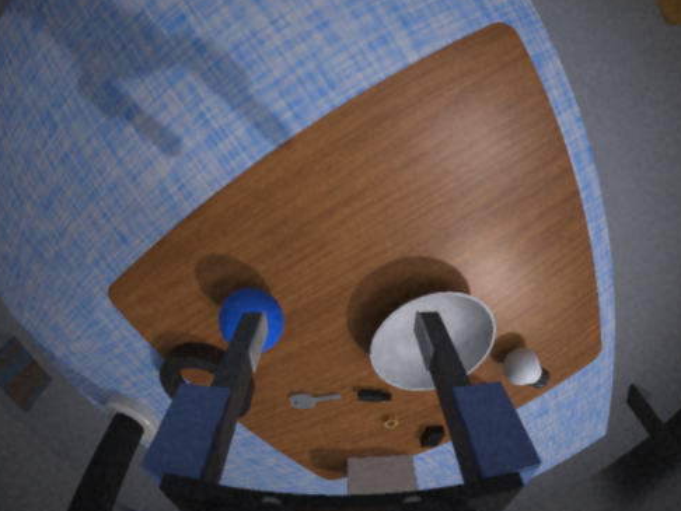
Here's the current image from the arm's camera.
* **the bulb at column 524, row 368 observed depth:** 11.5 inches
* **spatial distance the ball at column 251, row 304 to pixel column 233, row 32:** 8.3 inches
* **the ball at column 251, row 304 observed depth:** 9.7 inches
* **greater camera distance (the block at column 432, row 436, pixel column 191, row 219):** The block at column 432, row 436
